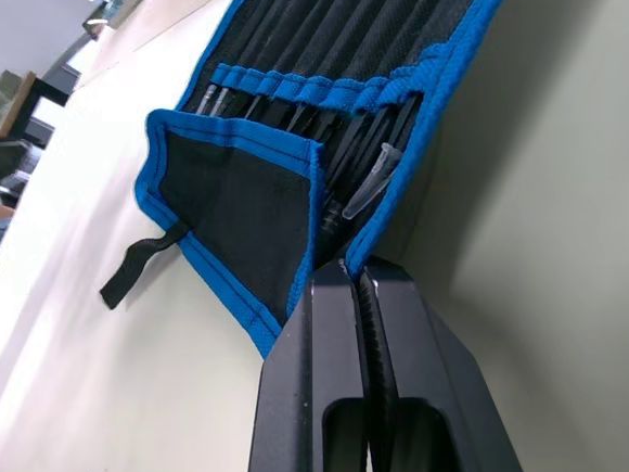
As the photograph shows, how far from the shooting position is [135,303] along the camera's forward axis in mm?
229

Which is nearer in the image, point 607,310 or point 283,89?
point 607,310

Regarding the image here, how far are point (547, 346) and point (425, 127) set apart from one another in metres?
0.053

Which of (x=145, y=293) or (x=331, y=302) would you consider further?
(x=145, y=293)

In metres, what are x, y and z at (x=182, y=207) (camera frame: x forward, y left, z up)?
(0.207, 0.065, 0.014)

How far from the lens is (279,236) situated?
0.439 feet

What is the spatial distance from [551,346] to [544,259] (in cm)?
1.9

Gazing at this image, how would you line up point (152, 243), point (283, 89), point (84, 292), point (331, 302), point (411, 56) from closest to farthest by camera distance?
1. point (331, 302)
2. point (411, 56)
3. point (283, 89)
4. point (152, 243)
5. point (84, 292)

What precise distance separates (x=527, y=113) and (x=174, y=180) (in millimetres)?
168

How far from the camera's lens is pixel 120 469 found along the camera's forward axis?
18.1cm

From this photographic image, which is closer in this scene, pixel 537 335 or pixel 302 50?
pixel 537 335

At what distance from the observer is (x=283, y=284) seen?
12.6cm

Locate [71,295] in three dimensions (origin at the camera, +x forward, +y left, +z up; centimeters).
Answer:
(30.9, 18.1, -4.4)

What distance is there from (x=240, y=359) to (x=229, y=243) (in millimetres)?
43

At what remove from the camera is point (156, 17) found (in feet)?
1.486

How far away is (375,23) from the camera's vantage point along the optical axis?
0.136 m

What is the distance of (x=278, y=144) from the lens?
14.1cm

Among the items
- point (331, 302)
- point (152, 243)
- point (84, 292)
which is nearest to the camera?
point (331, 302)

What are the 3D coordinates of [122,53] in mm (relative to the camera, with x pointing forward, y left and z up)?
(516, 238, 226)

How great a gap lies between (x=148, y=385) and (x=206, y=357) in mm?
49

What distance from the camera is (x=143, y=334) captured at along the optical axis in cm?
20.9

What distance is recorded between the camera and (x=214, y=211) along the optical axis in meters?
0.180

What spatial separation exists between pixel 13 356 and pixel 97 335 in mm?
173
